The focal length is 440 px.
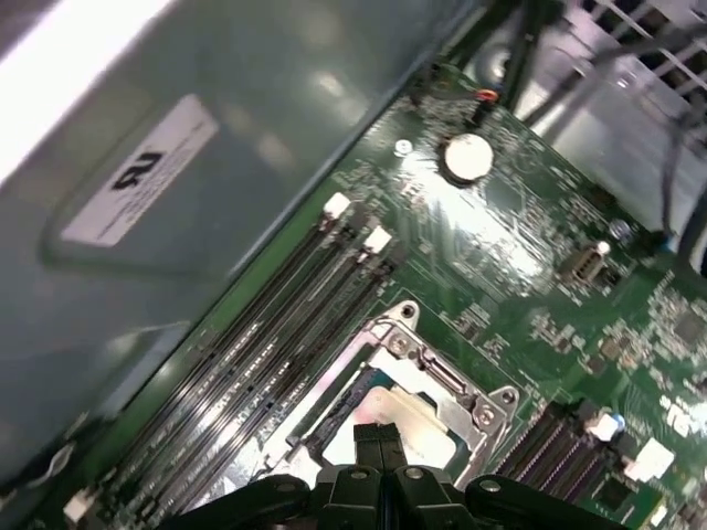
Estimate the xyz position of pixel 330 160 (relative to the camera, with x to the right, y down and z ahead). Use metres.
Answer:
(-0.008, -0.045, 0.182)

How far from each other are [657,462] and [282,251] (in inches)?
7.22

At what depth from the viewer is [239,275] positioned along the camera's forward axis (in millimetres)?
181

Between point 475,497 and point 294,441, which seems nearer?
point 475,497

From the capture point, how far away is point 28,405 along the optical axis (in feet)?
0.353

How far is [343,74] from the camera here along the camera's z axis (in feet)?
0.402

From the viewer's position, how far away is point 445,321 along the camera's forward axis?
0.185 m

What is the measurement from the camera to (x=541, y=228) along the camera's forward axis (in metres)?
0.189

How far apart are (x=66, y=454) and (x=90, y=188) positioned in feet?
0.460

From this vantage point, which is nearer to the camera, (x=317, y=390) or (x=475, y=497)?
(x=475, y=497)

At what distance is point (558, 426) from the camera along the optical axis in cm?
17.9

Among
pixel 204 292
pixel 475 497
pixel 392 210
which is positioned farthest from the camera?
pixel 392 210

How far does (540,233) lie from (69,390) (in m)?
0.182

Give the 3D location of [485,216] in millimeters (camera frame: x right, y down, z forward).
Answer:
(58, -23, 188)

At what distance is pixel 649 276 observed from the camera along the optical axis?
0.190m

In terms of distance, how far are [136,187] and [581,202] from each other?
0.593 feet

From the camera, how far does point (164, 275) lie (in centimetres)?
11.6

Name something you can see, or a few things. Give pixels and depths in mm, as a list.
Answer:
- cpu (431, 420): 176 mm
